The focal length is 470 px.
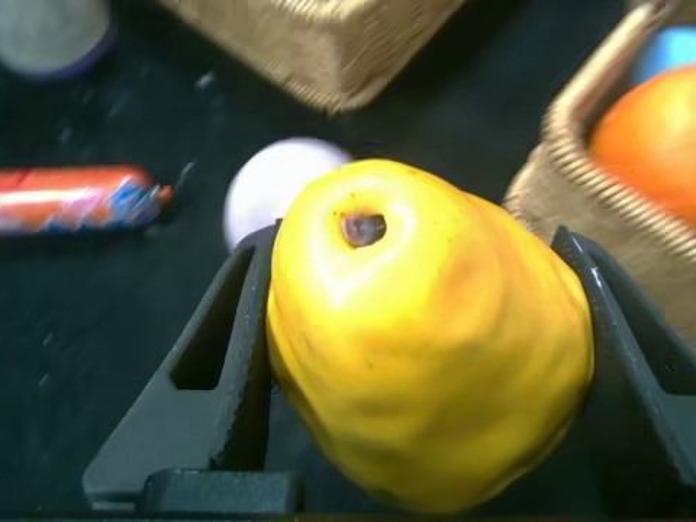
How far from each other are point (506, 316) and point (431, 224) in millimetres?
19

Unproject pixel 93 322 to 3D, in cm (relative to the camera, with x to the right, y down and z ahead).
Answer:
(-11.9, 2.9, 23.0)

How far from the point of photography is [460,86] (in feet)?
0.863

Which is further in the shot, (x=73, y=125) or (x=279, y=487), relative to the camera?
(x=73, y=125)

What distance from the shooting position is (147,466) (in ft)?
0.226

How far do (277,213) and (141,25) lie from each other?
0.180 meters

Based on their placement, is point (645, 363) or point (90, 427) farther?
point (90, 427)

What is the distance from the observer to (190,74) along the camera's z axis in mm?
276

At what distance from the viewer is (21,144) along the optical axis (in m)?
0.265

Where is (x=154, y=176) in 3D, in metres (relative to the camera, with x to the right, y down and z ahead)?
(-0.100, -0.044, 0.254)

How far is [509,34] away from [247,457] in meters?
0.280

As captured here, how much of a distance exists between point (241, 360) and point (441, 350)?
0.117ft

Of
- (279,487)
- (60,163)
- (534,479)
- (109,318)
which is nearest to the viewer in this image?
(279,487)

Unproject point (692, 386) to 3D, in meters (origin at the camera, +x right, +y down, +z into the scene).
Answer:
(0.060, 0.022, 0.076)

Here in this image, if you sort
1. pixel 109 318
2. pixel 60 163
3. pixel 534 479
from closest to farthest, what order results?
pixel 534 479 → pixel 109 318 → pixel 60 163

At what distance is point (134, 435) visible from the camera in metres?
0.073

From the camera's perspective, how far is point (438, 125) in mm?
256

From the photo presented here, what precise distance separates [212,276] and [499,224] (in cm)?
17.7

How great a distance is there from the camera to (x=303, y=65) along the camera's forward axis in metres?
0.239

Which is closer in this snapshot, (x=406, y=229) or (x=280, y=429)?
(x=406, y=229)

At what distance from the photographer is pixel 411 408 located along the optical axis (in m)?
0.073

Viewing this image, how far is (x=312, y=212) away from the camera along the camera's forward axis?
8.1 centimetres

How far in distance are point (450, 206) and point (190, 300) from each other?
0.181m
